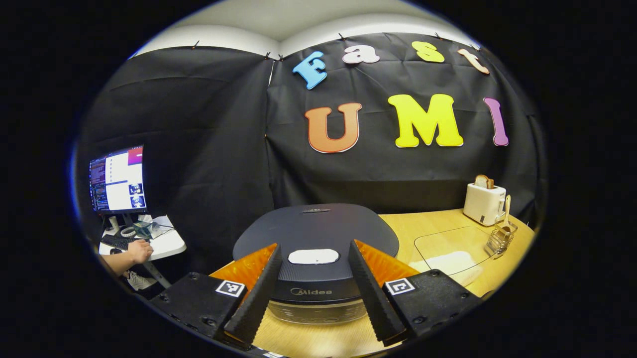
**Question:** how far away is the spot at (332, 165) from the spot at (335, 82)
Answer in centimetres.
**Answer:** That's roughly 54.4 cm.

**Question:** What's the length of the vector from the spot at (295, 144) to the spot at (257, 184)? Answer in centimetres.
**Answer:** Best guess: 35.4 cm.

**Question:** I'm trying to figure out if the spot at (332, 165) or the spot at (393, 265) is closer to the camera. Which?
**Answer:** That's the spot at (393, 265).

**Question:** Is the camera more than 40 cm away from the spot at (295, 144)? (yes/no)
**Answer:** yes

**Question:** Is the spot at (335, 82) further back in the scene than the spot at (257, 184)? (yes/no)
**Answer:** no

